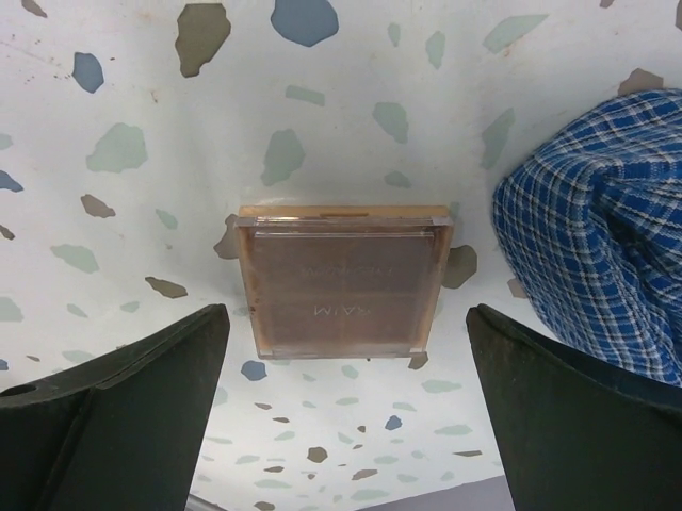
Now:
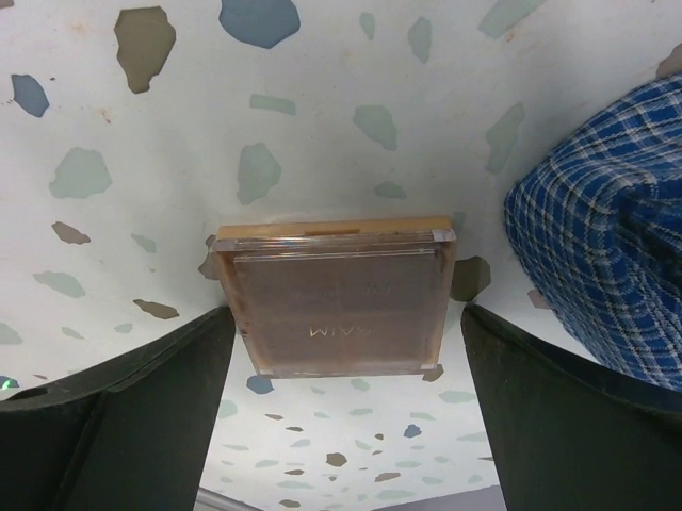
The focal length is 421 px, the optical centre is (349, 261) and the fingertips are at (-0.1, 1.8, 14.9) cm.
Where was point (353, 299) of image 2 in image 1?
[357, 279]
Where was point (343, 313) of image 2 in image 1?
[346, 292]
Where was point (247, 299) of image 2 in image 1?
[261, 275]
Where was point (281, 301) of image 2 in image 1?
[292, 279]
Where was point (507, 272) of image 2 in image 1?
[491, 261]
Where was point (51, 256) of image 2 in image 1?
[73, 228]
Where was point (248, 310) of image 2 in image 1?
[260, 286]
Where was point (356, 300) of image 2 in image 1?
[360, 279]
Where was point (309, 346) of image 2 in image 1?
[312, 325]
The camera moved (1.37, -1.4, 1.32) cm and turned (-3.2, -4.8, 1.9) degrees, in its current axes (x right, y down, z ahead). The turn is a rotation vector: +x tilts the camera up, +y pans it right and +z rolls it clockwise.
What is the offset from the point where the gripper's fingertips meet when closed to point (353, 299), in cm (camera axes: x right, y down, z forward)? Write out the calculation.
In image 1: (357, 279)
Lens distortion: small
Corrected for the turn = (357, 279) rotated by (3.2, 4.8, -1.9) degrees = (393, 255)
Shift in y = 255 − 299 = -44 px
Pixels from centre = 255 − 261 = -6 px
Depth = (focal length × move down − pixels from centre × move ahead) ÷ shift = (421 × (-1.4) − (-6) × 1.32) ÷ (-44) = (-589.4 − (-7.92)) ÷ (-44) = -581.48 ÷ (-44) = 13.2 cm
Right of the camera = (x − centre x) × depth ÷ focal length = (353 − 349) × 13.2 ÷ 421 = 0.1 cm
Down from the camera = (y − centre y) × depth ÷ focal length = (299 − 261) × 13.2 ÷ 421 = 1.2 cm
From the fingertips = (right, down, depth) − fingertips = (0.1, 1.2, 13.2) − (-0.1, 1.8, 14.9) = (0.2, -0.6, -1.7) cm
Would closing now pinch that exact spot? maybe
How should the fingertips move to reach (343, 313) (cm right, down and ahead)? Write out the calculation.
In image 1: (346, 292)
Lens distortion: small
Corrected for the turn = (346, 292) rotated by (3.2, 4.8, -1.9) degrees = (382, 268)
Shift in y = 268 − 313 = -45 px
Pixels from centre = 268 − 261 = 7 px
Depth = (focal length × move down − pixels from centre × move ahead) ÷ shift = (421 × (-1.4) − 7 × 1.32) ÷ (-45) = (-589.4 − 9.24) ÷ (-45) = -598.64 ÷ (-45) = 13.3 cm
Right of the camera = (x − centre x) × depth ÷ focal length = (343 − 349) × 13.3 ÷ 421 = -0.2 cm
Down from the camera = (y − centre y) × depth ÷ focal length = (313 − 261) × 13.3 ÷ 421 = 1.6 cm
From the fingertips = (right, down, depth) − fingertips = (-0.2, 1.6, 13.3) − (-0.1, 1.8, 14.9) = (-0.1, -0.2, -1.6) cm
Would closing now pinch that exact spot? maybe
